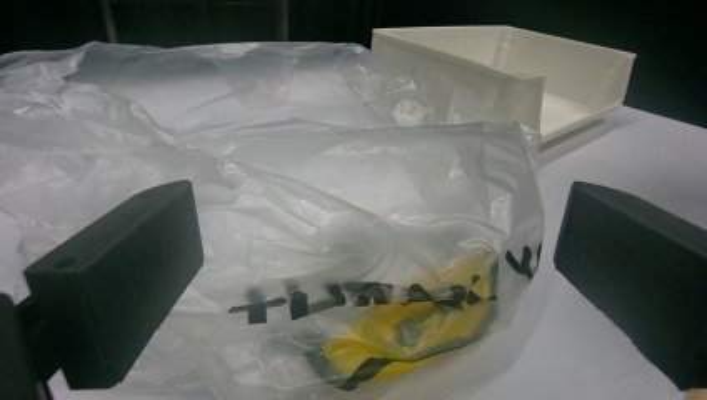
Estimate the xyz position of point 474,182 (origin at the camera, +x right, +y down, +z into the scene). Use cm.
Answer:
(4.9, -0.7, 14.7)

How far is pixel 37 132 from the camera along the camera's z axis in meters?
0.098

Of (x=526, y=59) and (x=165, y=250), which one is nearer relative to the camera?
(x=165, y=250)

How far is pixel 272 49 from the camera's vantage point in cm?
28.0

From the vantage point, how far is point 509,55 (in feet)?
1.829

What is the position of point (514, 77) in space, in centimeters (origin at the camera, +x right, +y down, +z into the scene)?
(13.6, -10.5, 30.6)

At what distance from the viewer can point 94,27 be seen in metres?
1.463

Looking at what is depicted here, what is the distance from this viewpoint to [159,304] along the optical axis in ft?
0.227

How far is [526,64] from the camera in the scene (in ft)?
1.779

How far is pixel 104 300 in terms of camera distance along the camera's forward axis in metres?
0.056

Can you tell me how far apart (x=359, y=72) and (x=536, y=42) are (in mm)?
356

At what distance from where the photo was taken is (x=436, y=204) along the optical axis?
134mm

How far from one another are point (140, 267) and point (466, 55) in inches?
21.48

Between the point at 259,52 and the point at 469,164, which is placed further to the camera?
the point at 259,52

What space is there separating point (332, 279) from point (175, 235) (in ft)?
0.166

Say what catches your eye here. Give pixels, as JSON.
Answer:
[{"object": "bag", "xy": [334, 250]}]

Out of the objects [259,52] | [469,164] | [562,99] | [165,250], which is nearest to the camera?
[165,250]

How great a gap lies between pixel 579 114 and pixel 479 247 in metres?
0.462
